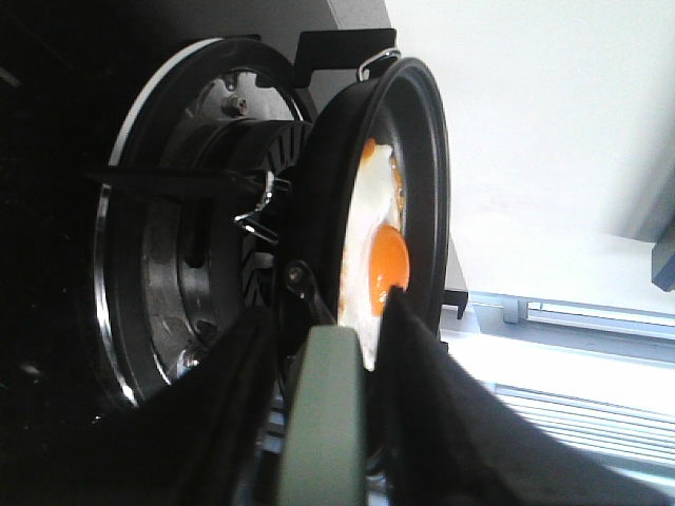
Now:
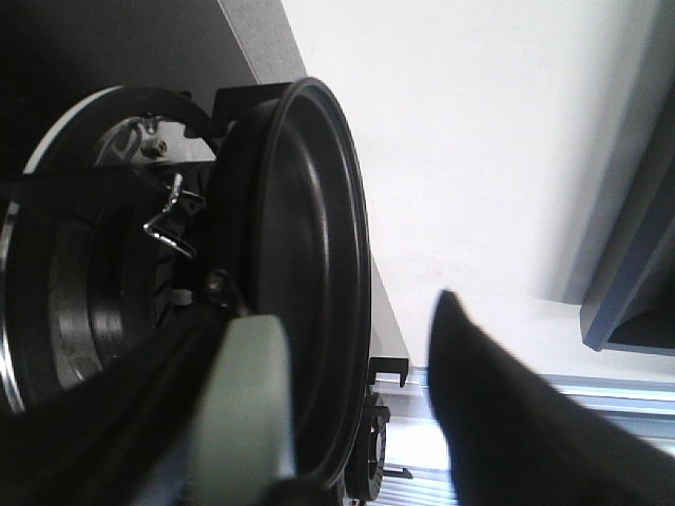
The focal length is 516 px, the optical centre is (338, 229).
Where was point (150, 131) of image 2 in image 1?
[230, 87]
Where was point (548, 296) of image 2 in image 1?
[620, 232]
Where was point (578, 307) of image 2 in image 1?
[652, 244]
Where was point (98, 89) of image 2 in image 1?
[183, 45]
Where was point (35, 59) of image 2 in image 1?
[118, 24]
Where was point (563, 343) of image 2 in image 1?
[629, 278]
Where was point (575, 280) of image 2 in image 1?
[652, 219]
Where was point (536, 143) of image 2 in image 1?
[632, 76]
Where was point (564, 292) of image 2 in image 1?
[638, 229]
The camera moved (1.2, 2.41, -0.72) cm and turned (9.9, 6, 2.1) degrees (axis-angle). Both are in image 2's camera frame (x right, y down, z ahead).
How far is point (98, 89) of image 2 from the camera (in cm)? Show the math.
In image 1: (183, 45)
Lens distortion: small
Without the rotation = (183, 45) rotated by (-9.9, -6, -2.1) degrees = (125, 142)
Parallax in y = 142 − 89 = 53 px
Pixels from centre = 142 − 229 = -87 px
Depth = (focal length × move down − pixels from centre × move ahead) ÷ parallax = (516 × 2.41 − (-87) × (-0.72)) ÷ 53 = (1243.56 − 62.64) ÷ 53 = 1180.92 ÷ 53 = 22.3 cm
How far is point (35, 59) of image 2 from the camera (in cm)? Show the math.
In image 1: (118, 24)
Lens distortion: small
Without the rotation = (118, 24) rotated by (-9.9, -6, -2.1) degrees = (58, 123)
Parallax in y = 123 − 59 = 64 px
Pixels from centre = 123 − 229 = -106 px
Depth = (focal length × move down − pixels from centre × move ahead) ÷ parallax = (516 × 2.41 − (-106) × (-0.72)) ÷ 64 = (1243.56 − 76.32) ÷ 64 = 1167.24 ÷ 64 = 18.2 cm
